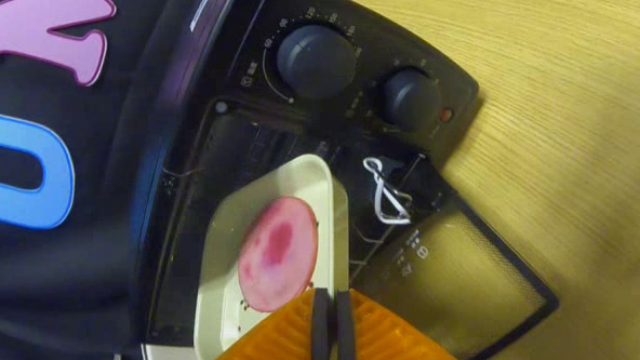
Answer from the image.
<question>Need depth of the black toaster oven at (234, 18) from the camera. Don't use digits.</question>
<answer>Thirteen centimetres</answer>
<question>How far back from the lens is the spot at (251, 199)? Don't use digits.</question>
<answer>Twenty centimetres</answer>
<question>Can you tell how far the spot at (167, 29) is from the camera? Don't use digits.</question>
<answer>Fifty-five centimetres</answer>
